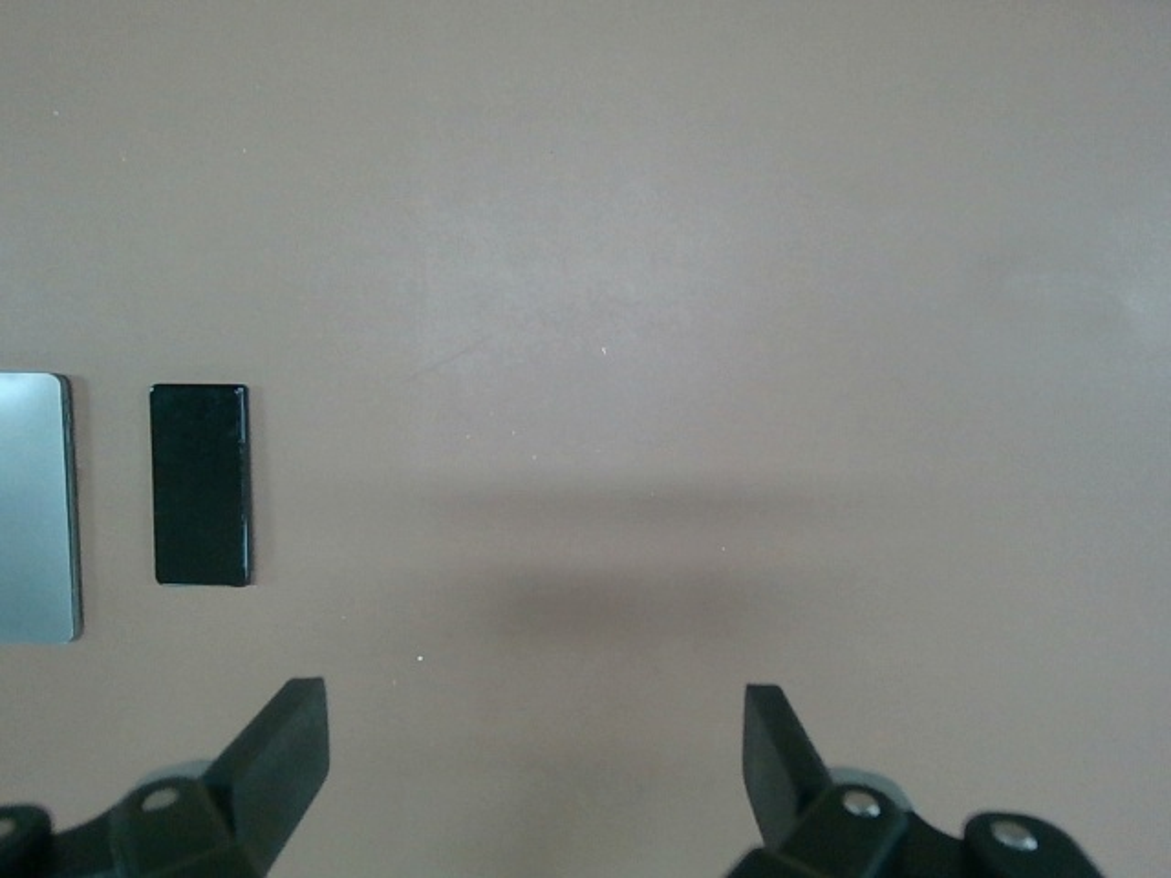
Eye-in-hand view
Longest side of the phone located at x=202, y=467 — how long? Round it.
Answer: 6 in
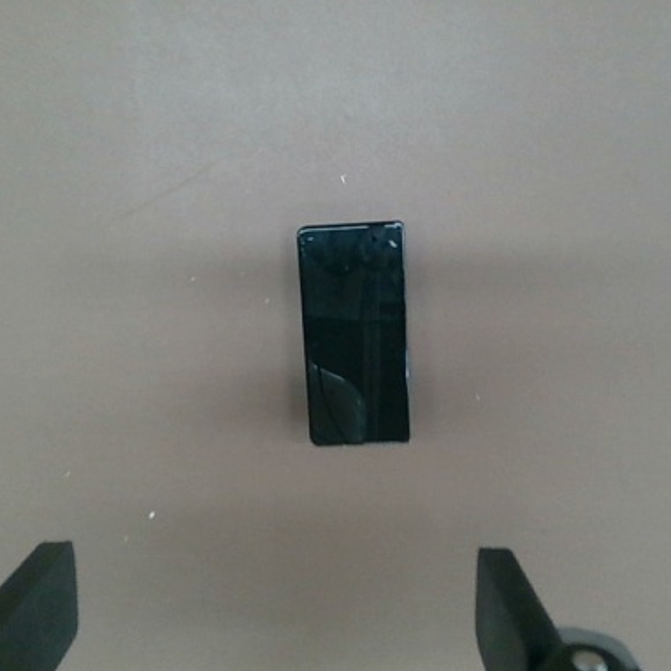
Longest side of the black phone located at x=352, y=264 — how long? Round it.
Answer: 6 in
